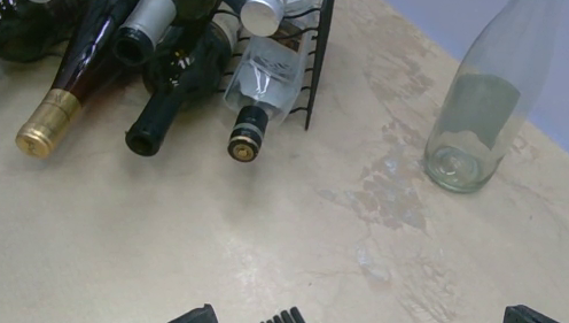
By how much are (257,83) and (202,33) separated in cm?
7.9

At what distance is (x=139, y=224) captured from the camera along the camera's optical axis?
469 millimetres

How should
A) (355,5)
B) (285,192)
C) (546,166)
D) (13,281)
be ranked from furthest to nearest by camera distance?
(355,5), (546,166), (285,192), (13,281)

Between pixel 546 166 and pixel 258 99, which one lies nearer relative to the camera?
pixel 258 99

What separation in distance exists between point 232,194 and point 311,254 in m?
0.10

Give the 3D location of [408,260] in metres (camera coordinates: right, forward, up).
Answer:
(0.120, 0.464, -0.095)

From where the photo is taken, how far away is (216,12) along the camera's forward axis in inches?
22.15

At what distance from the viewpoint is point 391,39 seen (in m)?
0.75

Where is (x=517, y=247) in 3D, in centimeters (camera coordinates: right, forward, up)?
(24.4, 48.7, -9.0)

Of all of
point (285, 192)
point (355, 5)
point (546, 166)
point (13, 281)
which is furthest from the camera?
point (355, 5)

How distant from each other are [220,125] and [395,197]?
207 mm

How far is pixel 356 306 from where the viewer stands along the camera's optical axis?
0.43 metres

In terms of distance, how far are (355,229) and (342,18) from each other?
1.319 ft

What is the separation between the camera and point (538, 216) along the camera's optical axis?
1.707 feet

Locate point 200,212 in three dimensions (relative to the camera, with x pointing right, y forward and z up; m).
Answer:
(-0.077, 0.485, -0.048)

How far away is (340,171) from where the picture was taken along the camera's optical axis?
53.9 cm

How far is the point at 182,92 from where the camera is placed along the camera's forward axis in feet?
1.67

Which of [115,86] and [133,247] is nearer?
[133,247]

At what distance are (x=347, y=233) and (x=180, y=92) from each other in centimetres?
21.0

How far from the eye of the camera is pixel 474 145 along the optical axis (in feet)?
1.60

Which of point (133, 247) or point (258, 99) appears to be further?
point (258, 99)

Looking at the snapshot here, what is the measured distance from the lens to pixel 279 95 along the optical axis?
527 mm

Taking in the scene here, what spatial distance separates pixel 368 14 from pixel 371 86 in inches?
7.61
